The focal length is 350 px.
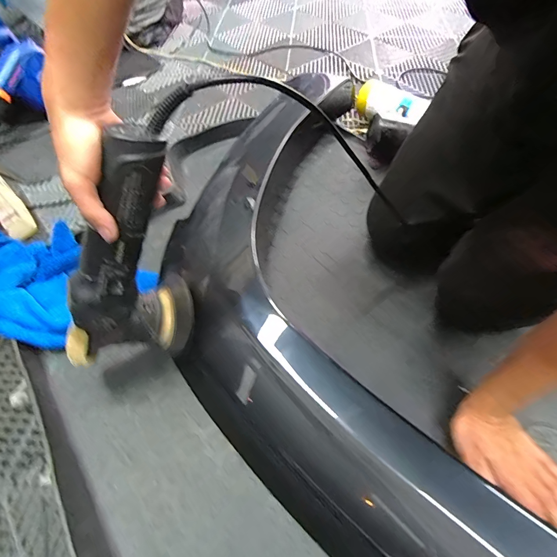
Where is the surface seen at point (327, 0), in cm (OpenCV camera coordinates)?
(19.7, -111.8, 138.9)

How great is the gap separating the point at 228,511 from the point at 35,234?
635 mm

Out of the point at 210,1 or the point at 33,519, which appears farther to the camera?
the point at 210,1

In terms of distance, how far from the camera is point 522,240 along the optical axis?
1.363ft

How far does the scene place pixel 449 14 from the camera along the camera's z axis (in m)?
1.223

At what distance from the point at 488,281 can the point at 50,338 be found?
0.626 meters

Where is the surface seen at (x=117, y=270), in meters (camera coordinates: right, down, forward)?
(-0.179, -0.009, 0.384)

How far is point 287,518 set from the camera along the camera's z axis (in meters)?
0.408

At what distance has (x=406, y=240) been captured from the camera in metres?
0.567

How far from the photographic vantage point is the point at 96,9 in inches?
11.32

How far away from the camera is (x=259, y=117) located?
0.759 meters

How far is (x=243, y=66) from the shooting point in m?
1.119

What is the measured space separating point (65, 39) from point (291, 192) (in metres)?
0.501

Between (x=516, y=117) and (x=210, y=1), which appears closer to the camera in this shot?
(x=516, y=117)

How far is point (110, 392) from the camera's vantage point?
498 millimetres

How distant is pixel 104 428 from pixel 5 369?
20.4cm

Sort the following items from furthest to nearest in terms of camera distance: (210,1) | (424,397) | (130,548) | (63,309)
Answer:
1. (210,1)
2. (63,309)
3. (424,397)
4. (130,548)

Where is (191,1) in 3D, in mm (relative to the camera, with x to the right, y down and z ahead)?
(-339, -1082, 1350)

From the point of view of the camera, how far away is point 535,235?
406 millimetres

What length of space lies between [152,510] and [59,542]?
4.29 inches

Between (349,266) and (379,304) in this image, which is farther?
(349,266)

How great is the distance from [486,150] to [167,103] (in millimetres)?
395

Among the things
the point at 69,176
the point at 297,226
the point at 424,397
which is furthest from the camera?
the point at 297,226
